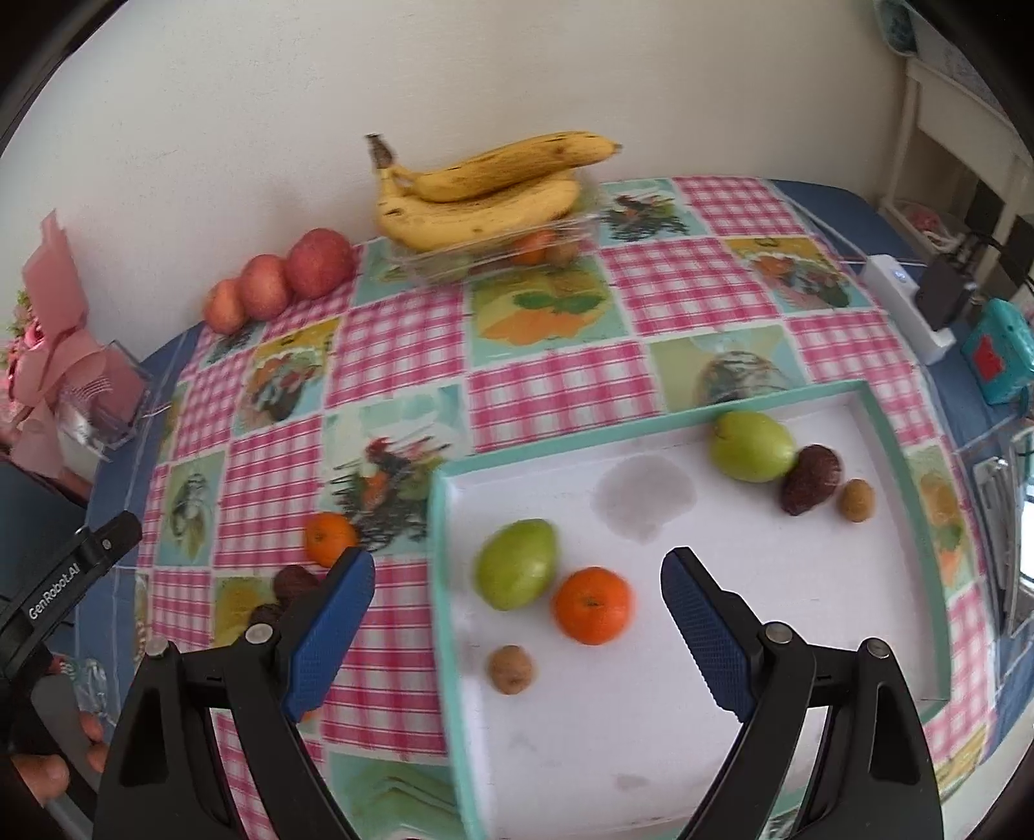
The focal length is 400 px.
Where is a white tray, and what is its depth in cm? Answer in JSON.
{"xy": [619, 736], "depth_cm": 16.0}
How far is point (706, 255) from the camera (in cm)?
29.4
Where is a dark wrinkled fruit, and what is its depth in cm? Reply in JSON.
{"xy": [813, 479], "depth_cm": 17.1}
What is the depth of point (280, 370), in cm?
33.0
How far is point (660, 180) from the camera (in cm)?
35.7
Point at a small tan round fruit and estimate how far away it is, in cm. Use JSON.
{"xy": [511, 669], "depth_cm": 17.1}
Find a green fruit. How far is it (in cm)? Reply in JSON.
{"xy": [515, 567], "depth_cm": 18.2}
